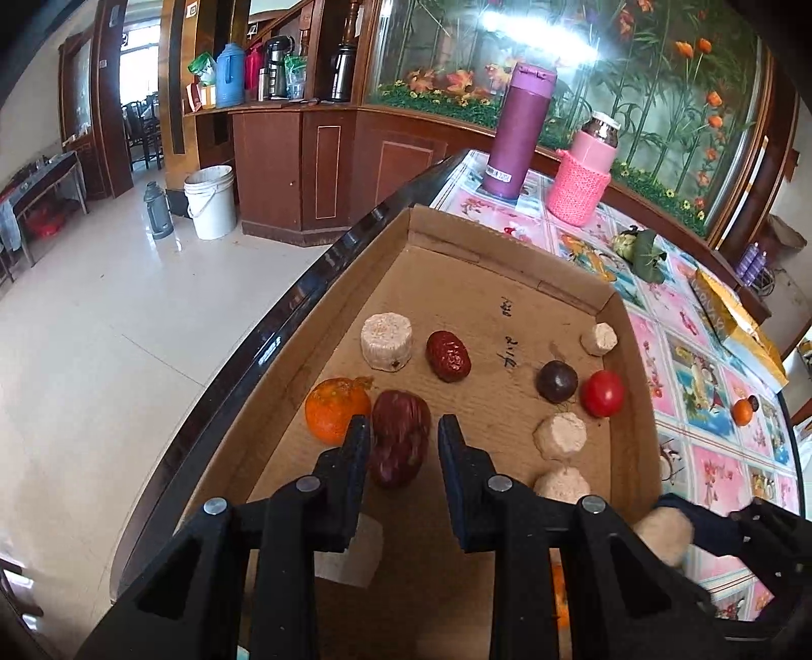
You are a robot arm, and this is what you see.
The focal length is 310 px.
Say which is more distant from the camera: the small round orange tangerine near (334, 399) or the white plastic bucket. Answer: The white plastic bucket is further.
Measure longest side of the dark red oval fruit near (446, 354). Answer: Maybe 3.1 centimetres.
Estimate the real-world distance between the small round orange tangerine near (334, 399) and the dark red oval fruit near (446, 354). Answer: roughly 6.9 centimetres
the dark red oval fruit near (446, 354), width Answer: Somewhere near 2.2 centimetres.
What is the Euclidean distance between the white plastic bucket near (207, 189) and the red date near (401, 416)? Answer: Around 172.6 centimetres.
